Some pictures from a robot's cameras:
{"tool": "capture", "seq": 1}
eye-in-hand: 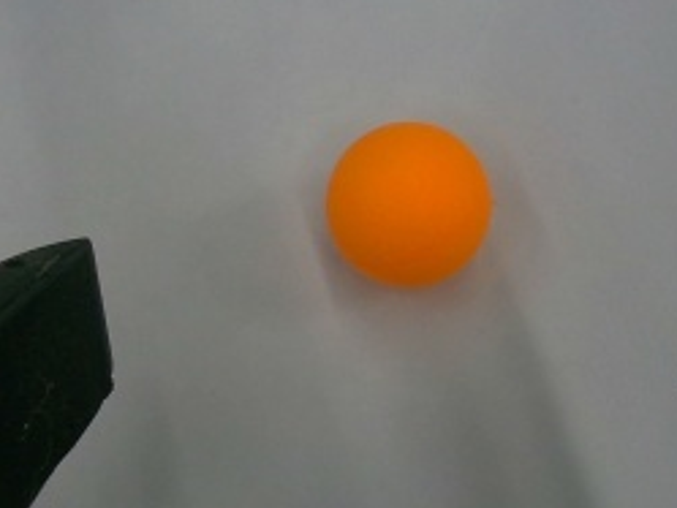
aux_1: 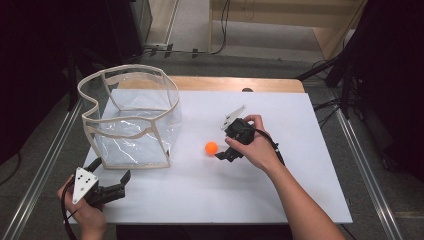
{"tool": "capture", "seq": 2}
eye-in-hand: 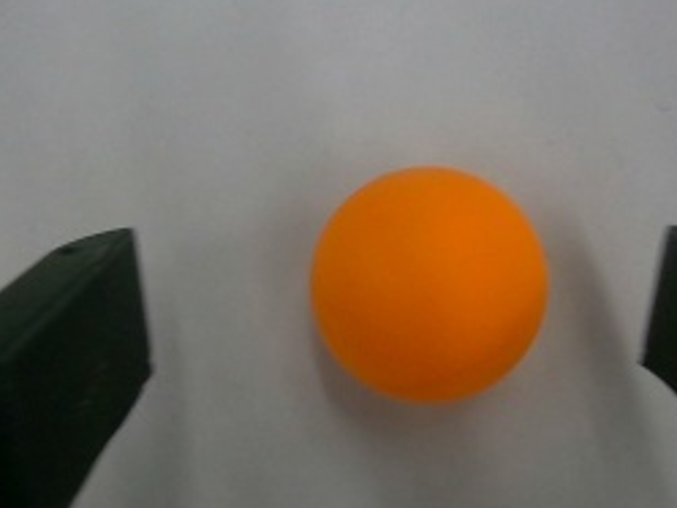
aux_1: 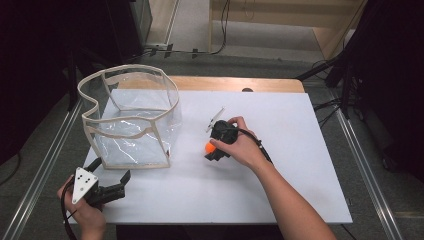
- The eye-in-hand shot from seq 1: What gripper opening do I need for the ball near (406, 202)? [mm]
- Approx. 39 mm.
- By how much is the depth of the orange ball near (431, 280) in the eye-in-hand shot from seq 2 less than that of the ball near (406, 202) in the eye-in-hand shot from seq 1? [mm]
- 44 mm.
